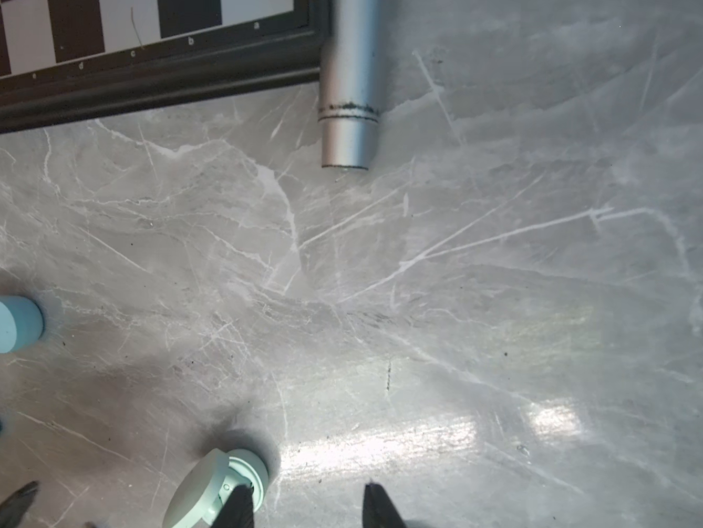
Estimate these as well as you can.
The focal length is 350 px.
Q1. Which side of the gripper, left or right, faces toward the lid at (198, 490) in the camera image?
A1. Left

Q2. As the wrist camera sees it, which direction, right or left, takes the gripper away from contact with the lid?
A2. Right

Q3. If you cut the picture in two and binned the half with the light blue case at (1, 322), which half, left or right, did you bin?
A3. Left

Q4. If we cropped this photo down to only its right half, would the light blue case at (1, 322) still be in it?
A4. No

